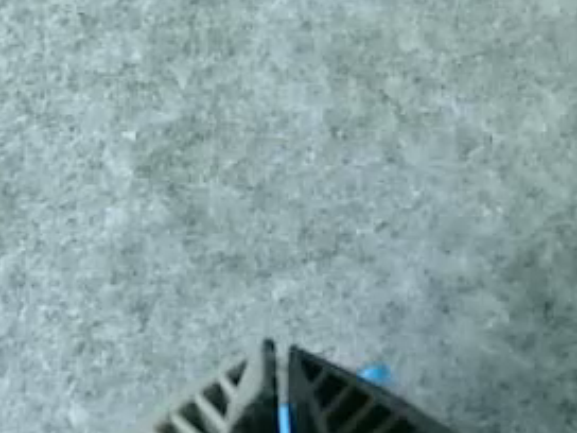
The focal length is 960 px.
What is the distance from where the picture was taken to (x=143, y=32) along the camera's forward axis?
21.0 centimetres

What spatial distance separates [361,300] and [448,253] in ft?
0.06

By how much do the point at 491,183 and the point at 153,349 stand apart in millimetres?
72

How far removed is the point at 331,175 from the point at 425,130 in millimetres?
20

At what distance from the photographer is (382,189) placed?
18.3 centimetres

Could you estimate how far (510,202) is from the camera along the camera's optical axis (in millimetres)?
174

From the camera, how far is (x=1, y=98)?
21.7cm

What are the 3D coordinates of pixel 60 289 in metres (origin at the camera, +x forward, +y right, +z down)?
(0.199, -0.046, 0.015)

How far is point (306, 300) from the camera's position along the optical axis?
18.1 centimetres

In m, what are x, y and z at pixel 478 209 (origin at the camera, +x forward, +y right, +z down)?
(0.175, 0.035, -0.001)

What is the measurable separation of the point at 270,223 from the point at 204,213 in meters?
0.01

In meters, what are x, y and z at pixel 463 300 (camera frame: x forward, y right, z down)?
(0.171, 0.032, 0.015)

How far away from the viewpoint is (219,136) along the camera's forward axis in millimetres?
197

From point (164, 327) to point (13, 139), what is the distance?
0.188 ft

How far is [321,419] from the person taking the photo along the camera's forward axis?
114 millimetres

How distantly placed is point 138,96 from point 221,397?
10.3 centimetres

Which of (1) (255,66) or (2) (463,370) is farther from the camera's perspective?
(1) (255,66)

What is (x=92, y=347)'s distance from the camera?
193 millimetres

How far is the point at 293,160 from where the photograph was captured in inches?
7.50
